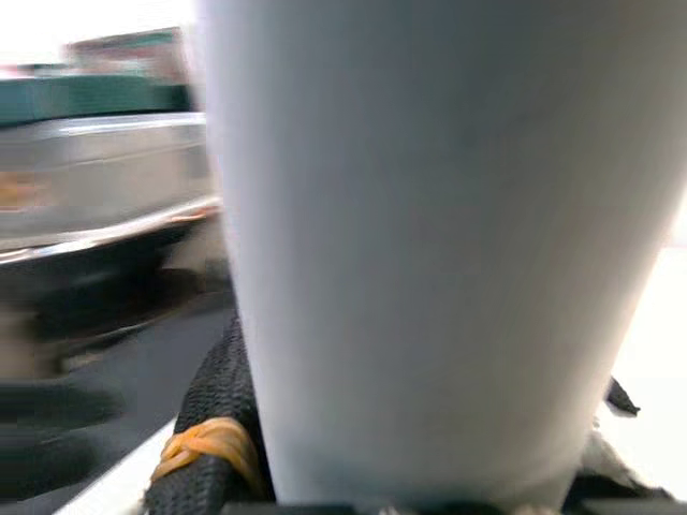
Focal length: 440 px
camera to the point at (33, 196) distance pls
43.1 cm
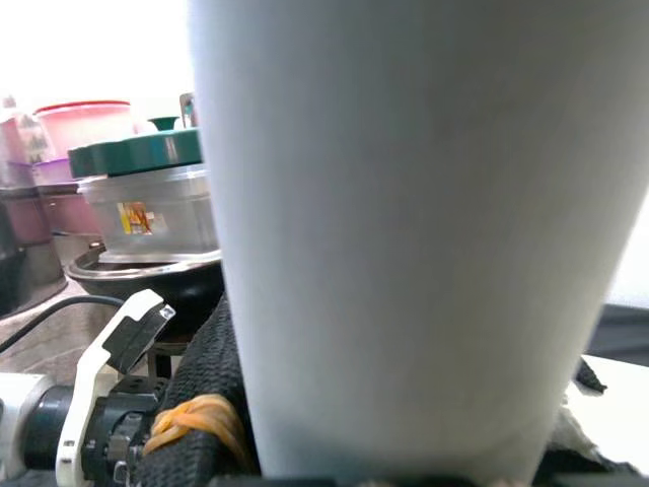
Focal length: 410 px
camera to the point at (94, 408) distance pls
25.1 cm
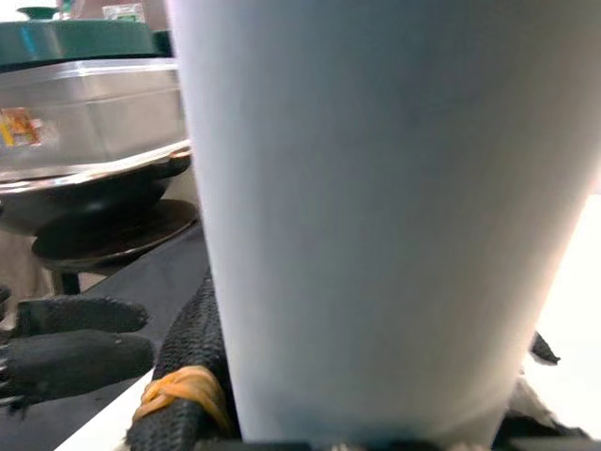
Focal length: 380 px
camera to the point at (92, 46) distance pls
44.7 cm
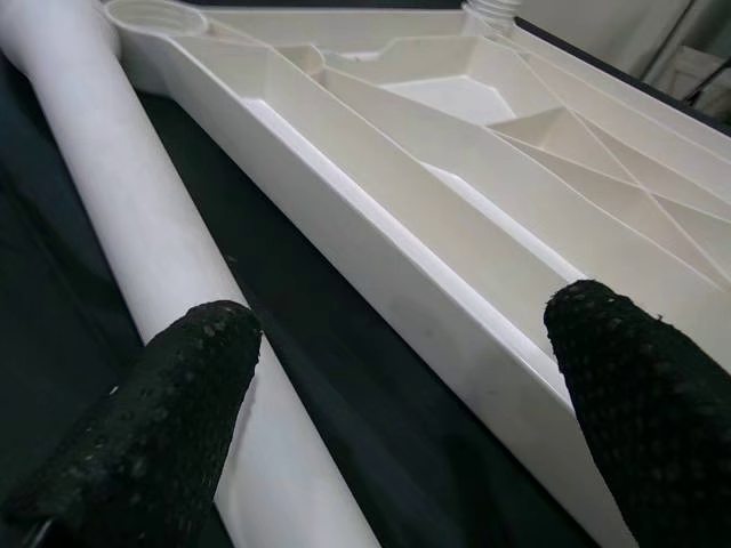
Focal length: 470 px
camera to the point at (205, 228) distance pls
15.8 cm
